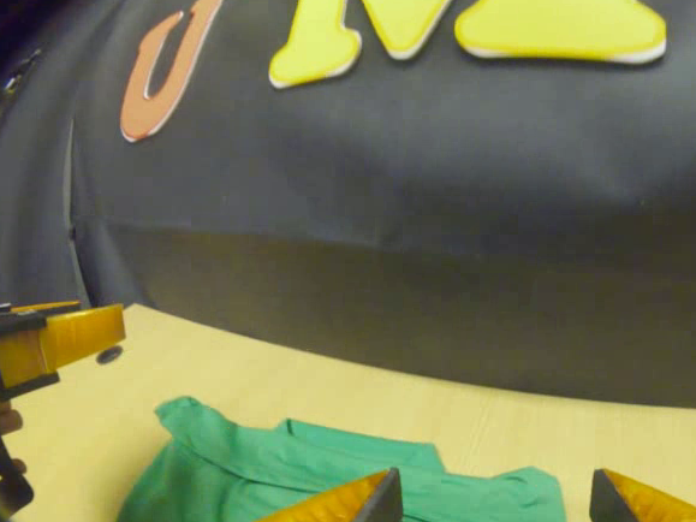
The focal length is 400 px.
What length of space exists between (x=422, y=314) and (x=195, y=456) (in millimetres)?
270

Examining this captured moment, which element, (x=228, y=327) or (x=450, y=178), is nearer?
(x=450, y=178)

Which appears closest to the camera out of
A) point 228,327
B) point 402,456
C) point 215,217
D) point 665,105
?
point 665,105

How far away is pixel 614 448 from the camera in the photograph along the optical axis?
23.6 cm

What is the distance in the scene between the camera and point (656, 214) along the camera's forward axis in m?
0.19

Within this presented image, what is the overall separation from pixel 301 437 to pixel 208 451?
0.10 m

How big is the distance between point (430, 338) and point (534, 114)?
0.24 meters

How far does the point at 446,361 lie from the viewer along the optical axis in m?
0.36

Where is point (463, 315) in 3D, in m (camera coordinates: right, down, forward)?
(0.100, 0.054, 0.322)

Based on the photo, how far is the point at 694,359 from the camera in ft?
0.72

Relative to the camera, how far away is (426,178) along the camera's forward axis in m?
0.28

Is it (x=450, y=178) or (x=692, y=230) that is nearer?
(x=692, y=230)

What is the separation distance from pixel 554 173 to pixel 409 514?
29.4 cm

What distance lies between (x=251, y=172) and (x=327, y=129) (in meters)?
0.10

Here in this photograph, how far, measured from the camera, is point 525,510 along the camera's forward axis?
198 millimetres

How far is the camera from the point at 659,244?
200mm

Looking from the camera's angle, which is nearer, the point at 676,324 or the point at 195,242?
the point at 676,324

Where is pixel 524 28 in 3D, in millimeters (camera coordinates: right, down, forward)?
(100, -197, 210)

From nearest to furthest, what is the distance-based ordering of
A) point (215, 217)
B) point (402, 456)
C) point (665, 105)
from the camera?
1. point (665, 105)
2. point (402, 456)
3. point (215, 217)

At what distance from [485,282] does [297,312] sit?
225mm

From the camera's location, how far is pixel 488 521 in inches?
7.83

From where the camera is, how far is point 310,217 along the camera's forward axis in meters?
0.36

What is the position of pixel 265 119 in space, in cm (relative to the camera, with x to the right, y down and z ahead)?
(-9.8, -16.1, 36.7)
